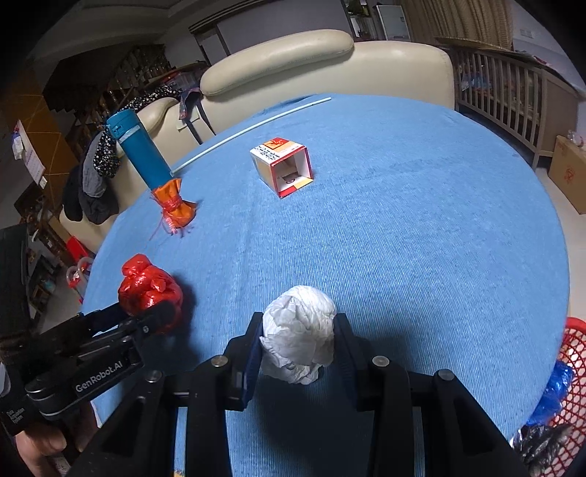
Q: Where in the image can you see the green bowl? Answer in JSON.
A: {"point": null}
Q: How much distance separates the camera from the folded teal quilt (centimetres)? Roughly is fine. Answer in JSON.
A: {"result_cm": null}
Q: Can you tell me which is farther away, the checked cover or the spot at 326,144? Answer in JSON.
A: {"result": null}
Q: From the camera's point of view, is the spot at 218,346 more than 40 cm away? Answer in JSON.
A: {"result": false}
Q: distance from camera to the wadded white paper ball (centimetres)? Roughly is fine. Answer in JSON.
A: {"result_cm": 10}
